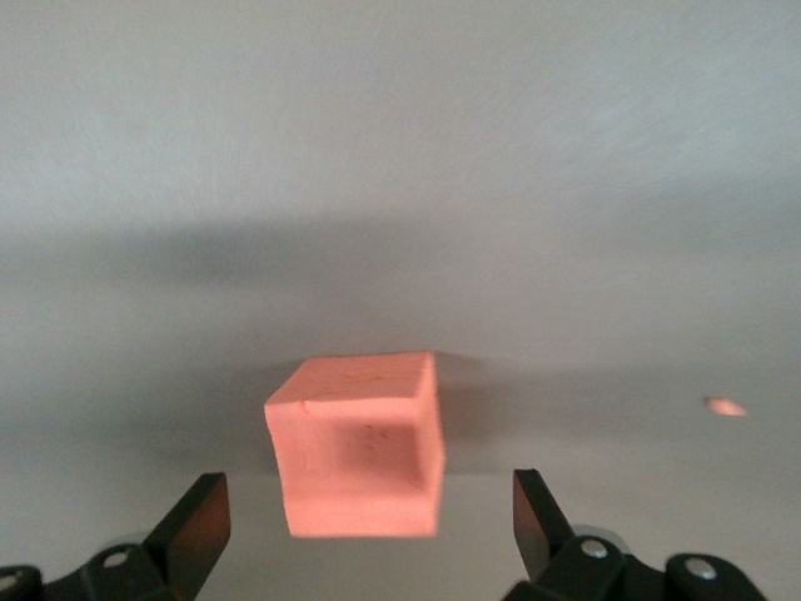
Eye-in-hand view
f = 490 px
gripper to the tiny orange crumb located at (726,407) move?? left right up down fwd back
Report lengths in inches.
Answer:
Right by 6.3 in, up by 0.2 in and forward by 2.2 in.
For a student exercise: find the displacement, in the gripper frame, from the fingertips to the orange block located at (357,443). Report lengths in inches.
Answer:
Left by 0.2 in, up by 0.3 in and forward by 0.5 in.
